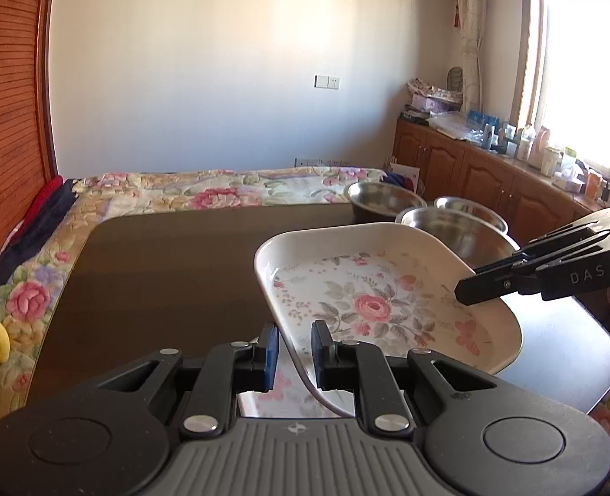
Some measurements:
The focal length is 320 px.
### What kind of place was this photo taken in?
It looks like a room in a home, with a table beside a flowery fabric cover and wooden cabinets by a window.

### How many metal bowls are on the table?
Three

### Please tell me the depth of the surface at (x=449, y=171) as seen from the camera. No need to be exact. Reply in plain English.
6 feet, roughly.

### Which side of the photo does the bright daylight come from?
The right side

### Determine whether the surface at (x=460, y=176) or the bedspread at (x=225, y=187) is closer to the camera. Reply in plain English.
Looks like the bedspread at (x=225, y=187).

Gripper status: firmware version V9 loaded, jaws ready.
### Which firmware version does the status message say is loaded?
V9

